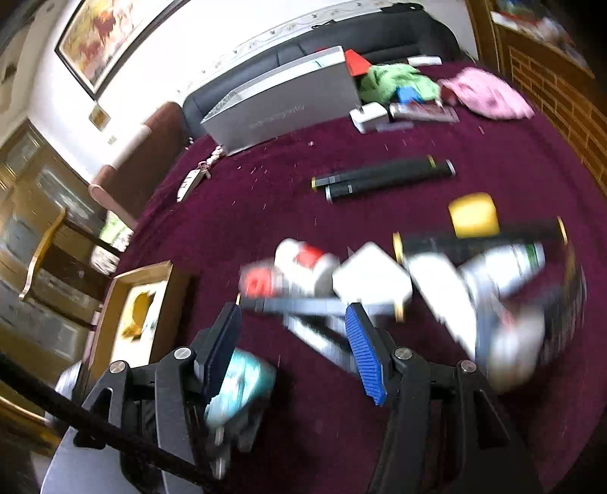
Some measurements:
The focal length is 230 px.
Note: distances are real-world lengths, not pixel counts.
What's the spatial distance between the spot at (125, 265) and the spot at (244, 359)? 41.9 centimeters
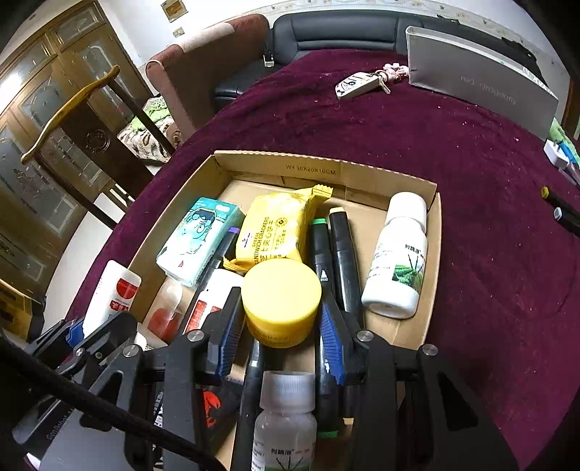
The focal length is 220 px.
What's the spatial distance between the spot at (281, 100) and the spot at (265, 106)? 2.6 centimeters
